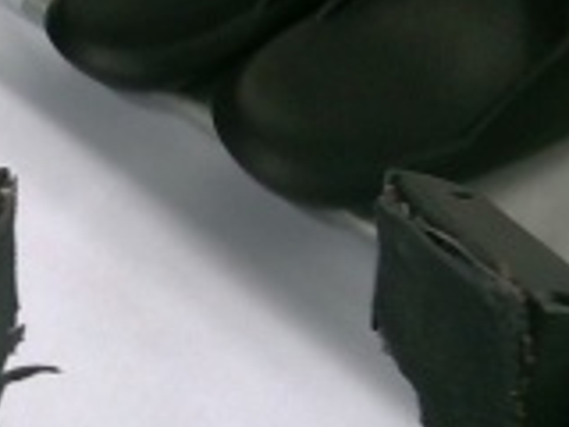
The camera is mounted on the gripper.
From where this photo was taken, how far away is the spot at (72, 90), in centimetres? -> Depth: 32.5 cm.
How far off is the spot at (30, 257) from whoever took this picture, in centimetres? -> The depth is 27.3 cm.
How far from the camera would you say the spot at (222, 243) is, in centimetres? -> 28.3 cm from the camera.
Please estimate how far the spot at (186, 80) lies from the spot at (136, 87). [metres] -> Around 0.020 m.
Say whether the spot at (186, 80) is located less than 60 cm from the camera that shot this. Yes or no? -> yes
